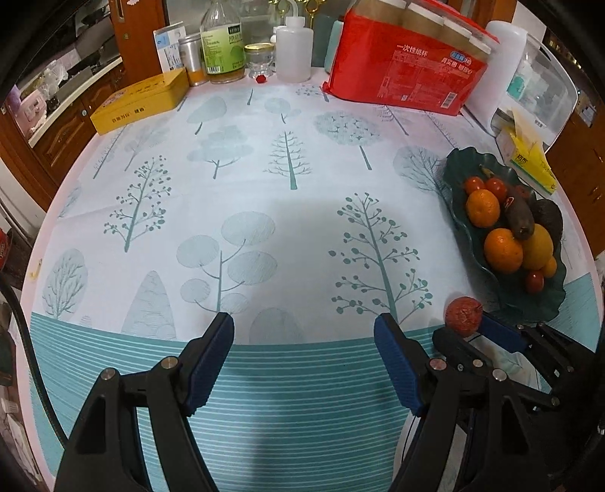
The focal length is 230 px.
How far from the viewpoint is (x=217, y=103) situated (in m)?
0.277

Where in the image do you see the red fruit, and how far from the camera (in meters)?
[463, 314], 0.136 meters

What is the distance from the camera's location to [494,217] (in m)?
0.168

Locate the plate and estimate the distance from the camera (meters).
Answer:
[456,167], 0.211 meters

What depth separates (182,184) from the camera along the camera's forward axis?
0.202 metres

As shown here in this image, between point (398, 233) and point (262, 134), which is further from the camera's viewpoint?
point (262, 134)

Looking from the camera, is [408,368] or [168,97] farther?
[168,97]

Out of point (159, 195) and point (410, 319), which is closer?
point (410, 319)

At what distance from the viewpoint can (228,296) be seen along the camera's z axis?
0.158 meters

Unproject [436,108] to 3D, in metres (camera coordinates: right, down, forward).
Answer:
(0.243, -0.265, 0.302)

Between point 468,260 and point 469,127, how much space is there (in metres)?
0.331

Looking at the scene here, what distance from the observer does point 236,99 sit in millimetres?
282

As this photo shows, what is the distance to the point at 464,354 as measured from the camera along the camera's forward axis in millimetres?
109

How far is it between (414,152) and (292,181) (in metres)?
0.166

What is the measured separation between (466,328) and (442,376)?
0.330ft

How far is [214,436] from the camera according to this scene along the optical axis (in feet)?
0.372

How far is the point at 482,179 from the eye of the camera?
22.6cm

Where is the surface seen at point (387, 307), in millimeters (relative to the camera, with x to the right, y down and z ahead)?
(63, 37, 159)

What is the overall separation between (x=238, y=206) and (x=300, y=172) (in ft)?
0.225

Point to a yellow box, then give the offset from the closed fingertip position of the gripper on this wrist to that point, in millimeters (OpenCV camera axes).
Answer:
(140, 102), offset (-258, -283, 114)
